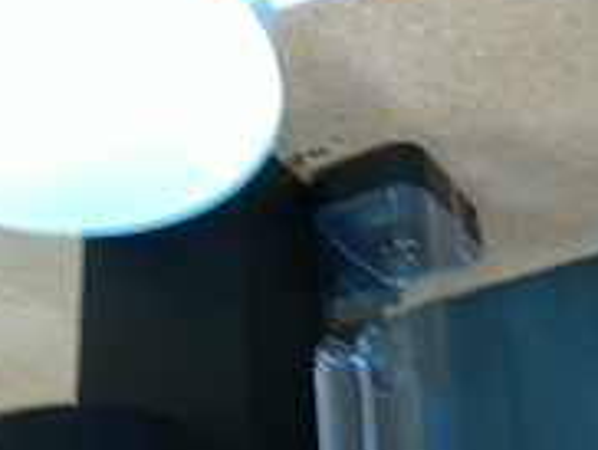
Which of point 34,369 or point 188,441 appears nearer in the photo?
point 188,441

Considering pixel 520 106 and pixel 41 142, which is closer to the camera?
pixel 41 142

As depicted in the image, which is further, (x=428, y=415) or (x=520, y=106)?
(x=520, y=106)

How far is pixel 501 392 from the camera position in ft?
2.453

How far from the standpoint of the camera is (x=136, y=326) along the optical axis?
56.0 cm

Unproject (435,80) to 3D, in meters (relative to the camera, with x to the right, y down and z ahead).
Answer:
(0.075, -0.079, 0.564)

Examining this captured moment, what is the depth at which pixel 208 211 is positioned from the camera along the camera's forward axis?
57.2 centimetres

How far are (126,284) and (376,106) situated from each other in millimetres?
177

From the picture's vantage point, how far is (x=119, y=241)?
0.598 meters

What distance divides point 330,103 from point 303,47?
1.97 inches

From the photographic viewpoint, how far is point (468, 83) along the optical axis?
568 mm

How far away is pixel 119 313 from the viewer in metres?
0.571

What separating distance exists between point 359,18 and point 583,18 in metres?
0.113

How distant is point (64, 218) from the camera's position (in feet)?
0.585

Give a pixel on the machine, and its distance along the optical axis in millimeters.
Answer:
[175,392], 524 millimeters

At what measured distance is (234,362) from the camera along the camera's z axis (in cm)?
51.4

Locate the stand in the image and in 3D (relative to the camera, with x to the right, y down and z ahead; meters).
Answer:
(27,64), at (-0.042, -0.025, 0.156)

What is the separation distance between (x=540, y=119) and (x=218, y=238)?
0.202m

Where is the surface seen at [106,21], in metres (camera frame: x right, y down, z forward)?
(-0.028, -0.030, 0.148)
